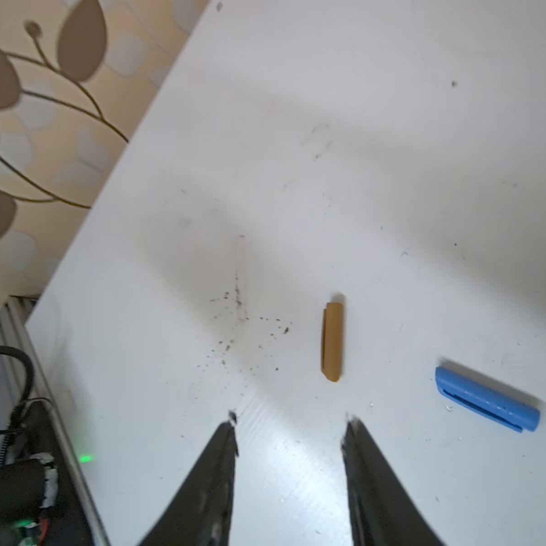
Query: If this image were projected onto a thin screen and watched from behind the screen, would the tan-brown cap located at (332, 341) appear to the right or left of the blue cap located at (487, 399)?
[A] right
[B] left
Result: A
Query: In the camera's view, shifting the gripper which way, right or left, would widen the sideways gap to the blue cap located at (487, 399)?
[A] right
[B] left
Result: B
